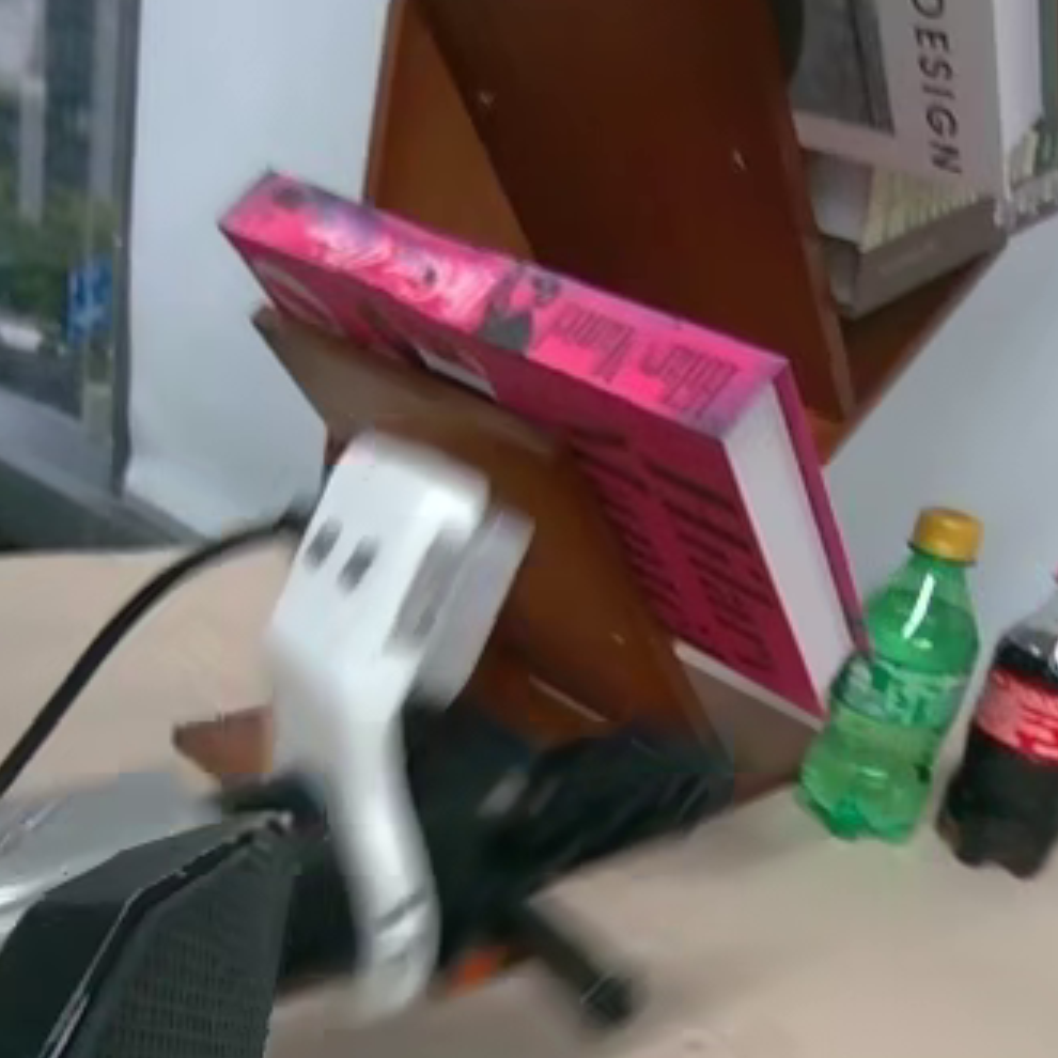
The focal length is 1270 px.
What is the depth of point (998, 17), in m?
0.345
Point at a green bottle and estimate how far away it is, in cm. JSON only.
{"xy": [880, 722], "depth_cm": 57.3}
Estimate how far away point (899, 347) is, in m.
0.555
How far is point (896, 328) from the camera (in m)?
0.557
